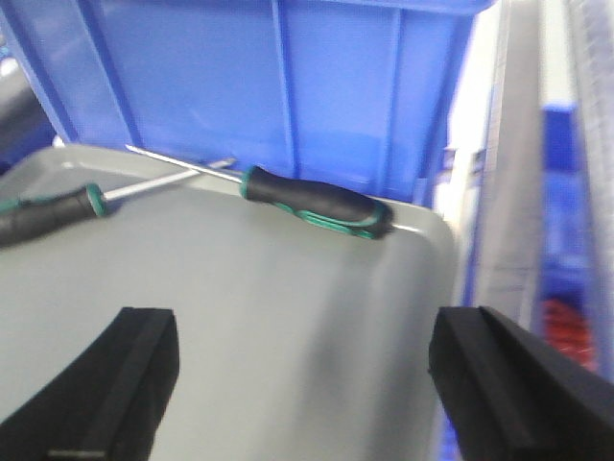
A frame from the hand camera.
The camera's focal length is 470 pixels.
* **nearer to lens (the surface at 499,277 / the surface at 32,65):** surface at 499,277
* **nearer to lens (the surface at 87,320 / the surface at 204,123):** surface at 87,320
* **nearer to lens (the surface at 521,312 / the surface at 83,241):** surface at 521,312
* **the surface at 239,134 camera depth (centimeters):** 34.3
